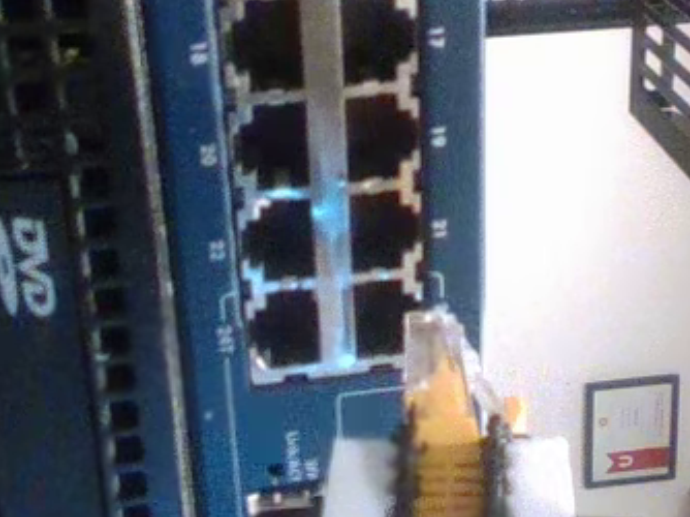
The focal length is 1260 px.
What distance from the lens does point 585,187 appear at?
383.3 cm

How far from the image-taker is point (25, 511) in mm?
180

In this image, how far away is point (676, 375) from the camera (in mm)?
4239

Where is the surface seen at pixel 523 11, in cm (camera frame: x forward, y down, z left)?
(97.6, -19.5, -14.0)

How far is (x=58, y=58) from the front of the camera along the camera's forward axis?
155 mm

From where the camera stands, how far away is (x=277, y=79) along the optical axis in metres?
0.171

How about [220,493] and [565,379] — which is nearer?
[220,493]

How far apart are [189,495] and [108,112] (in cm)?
6.1

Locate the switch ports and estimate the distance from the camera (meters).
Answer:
(312,65), 0.170 meters

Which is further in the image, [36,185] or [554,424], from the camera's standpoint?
[554,424]

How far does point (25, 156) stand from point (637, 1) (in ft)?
1.699

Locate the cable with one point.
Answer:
(441, 497)

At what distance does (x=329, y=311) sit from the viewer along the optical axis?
18.6 centimetres

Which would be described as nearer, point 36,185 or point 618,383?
point 36,185

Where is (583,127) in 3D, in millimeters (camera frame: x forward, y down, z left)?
(3738, -395, -718)

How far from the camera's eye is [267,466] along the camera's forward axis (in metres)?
0.196

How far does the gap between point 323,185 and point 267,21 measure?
2.5 centimetres

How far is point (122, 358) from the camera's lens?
0.172m

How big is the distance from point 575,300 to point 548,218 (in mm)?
342
